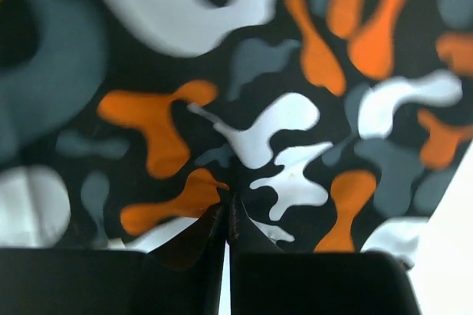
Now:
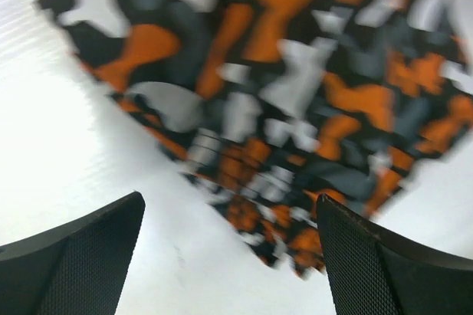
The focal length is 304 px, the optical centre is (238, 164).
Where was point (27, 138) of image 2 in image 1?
out of view
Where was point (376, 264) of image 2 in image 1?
on the gripper
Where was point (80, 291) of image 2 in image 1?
on the gripper
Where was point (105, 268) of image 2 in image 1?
on the gripper
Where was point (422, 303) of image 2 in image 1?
on the gripper
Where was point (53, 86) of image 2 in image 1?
out of view
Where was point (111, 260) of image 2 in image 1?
on the gripper
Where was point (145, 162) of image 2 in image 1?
out of view
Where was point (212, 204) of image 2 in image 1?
out of view
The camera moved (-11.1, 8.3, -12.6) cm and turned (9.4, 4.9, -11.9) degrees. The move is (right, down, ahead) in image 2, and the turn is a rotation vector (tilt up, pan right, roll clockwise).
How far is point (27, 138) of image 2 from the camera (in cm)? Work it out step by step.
Same point in image 1: out of view, so can't triangulate
Estimated depth ≈ 20.5 cm
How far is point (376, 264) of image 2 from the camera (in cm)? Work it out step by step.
Same point in image 1: it moves with the camera, so can't triangulate
Estimated depth ≈ 8.2 cm
